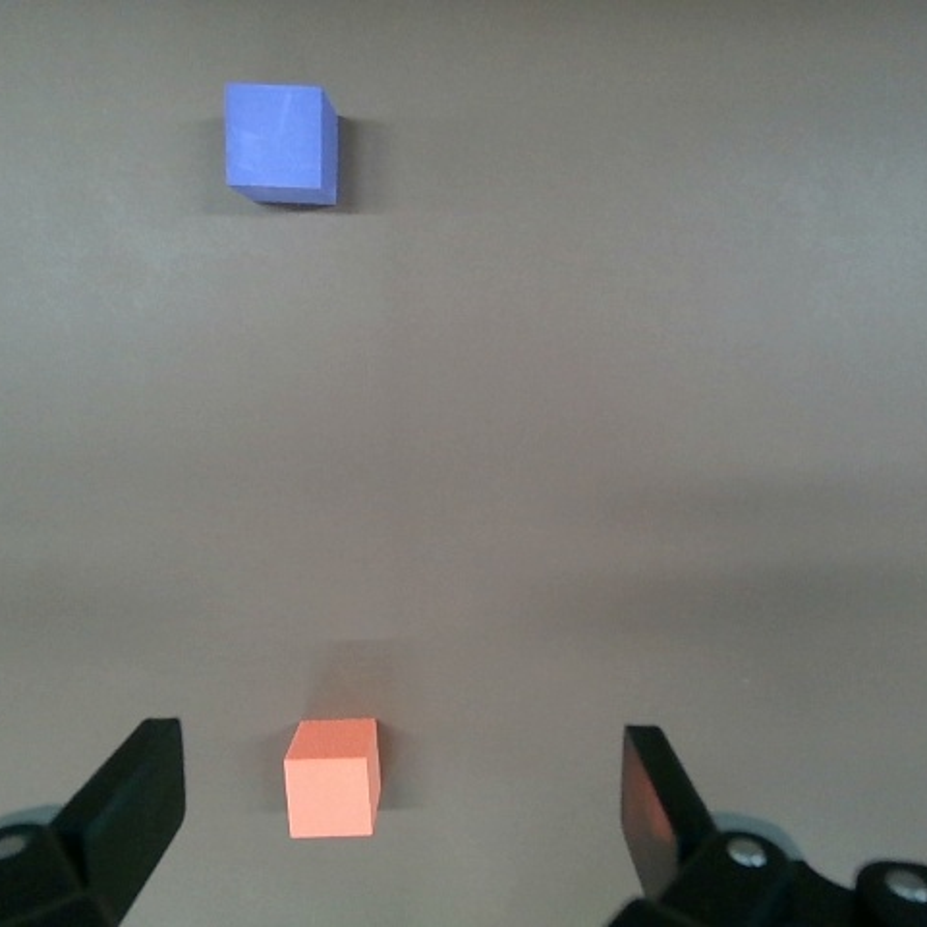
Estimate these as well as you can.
With depth held fixed, what translation aligns the gripper with the purple block located at column 282, row 145?
1) left by 3.7 inches / down by 8.7 inches 2) right by 3.7 inches / up by 8.7 inches 3) right by 3.7 inches / down by 8.7 inches 4) left by 3.7 inches / up by 8.7 inches
4

Work out how much the end effector should move sideways and vertically to point at the orange block located at column 335, row 777.
1) right by 3.0 inches / up by 8.1 inches 2) right by 3.0 inches / down by 8.1 inches 3) left by 3.0 inches / down by 8.1 inches 4) left by 3.0 inches / up by 8.1 inches
3

How far to go forward till I'm level with the purple block located at column 282, row 145?
1) 21.7 inches 2) 12.8 inches 3) 37.0 inches
2

How far should I advance the hand so its fingertips are level with the orange block located at column 335, row 777?
1) 38.3 inches 2) 13.9 inches 3) 23.1 inches
2

